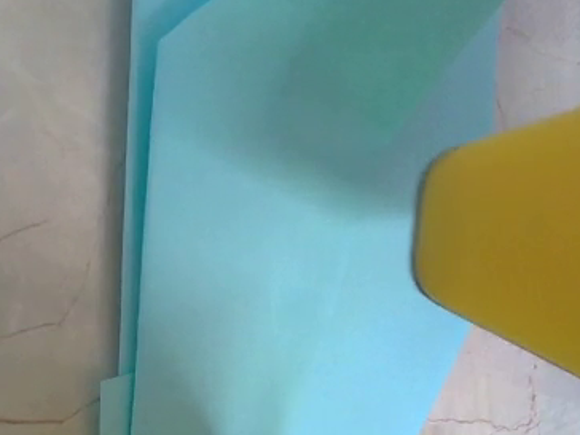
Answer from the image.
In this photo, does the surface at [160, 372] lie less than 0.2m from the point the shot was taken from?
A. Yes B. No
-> A. Yes
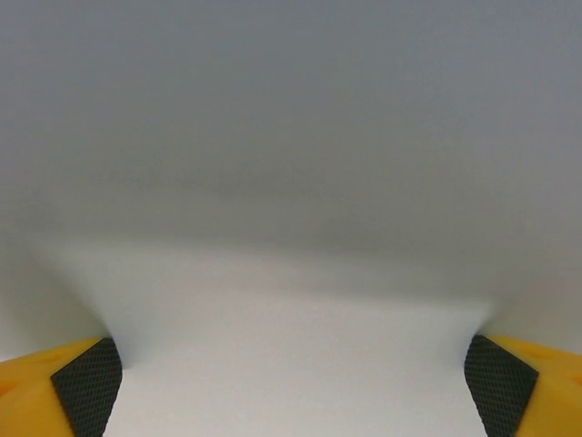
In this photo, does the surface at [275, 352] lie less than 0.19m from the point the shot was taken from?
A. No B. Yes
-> B. Yes
